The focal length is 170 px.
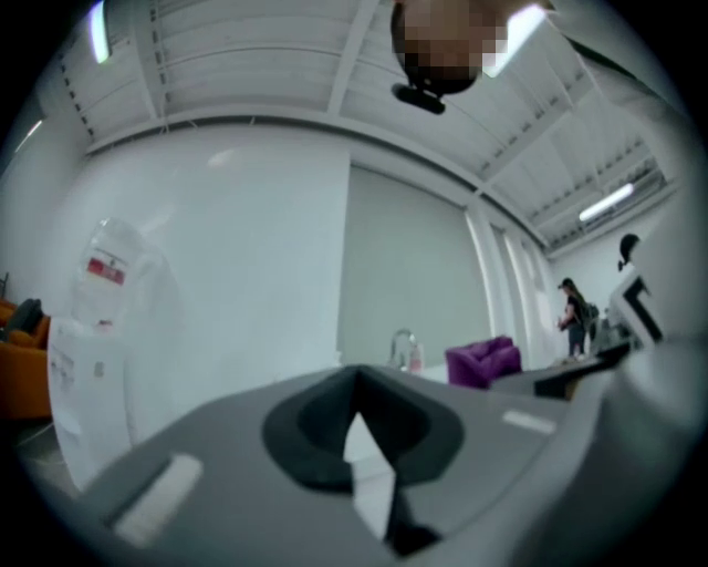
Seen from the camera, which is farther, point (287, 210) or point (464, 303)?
point (464, 303)

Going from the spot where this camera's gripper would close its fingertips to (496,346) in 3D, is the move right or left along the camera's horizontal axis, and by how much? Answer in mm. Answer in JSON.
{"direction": "right", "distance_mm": 123}

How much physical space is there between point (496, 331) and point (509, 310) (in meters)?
0.26

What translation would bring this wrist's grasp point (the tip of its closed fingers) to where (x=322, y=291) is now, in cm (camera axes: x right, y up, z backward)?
(-16.8, 1.6, -68.4)

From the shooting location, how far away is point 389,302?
3.517 feet

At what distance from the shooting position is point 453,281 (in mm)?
1343

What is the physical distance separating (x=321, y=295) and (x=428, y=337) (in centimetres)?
81.5

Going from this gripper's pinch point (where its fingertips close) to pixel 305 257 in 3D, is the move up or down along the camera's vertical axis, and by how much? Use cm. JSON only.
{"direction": "up", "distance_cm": 18.8}

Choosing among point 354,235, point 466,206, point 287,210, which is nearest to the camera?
point 287,210

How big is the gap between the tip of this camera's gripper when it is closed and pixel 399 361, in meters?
0.78

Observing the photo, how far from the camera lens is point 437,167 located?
5.066 feet

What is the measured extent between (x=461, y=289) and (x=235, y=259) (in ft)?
5.53

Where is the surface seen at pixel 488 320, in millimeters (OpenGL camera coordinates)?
(1328, -367, -1391)

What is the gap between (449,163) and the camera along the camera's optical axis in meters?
1.40

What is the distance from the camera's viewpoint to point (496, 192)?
5.321 ft

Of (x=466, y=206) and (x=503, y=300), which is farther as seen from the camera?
(x=466, y=206)

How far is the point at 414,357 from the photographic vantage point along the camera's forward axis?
2.522ft

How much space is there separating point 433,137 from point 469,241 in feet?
3.92

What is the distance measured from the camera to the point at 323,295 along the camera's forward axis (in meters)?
0.79

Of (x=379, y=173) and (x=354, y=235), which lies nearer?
(x=354, y=235)

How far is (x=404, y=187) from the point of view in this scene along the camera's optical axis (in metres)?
1.52

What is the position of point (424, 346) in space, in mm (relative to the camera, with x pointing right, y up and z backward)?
(474, -429, -1065)

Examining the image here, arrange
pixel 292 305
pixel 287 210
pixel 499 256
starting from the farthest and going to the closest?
pixel 499 256 → pixel 287 210 → pixel 292 305

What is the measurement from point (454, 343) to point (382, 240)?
3.215ft

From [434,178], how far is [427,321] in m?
1.50

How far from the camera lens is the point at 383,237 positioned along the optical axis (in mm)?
1220

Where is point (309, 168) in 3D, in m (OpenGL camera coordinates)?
(-0.324, 0.806, -1.009)
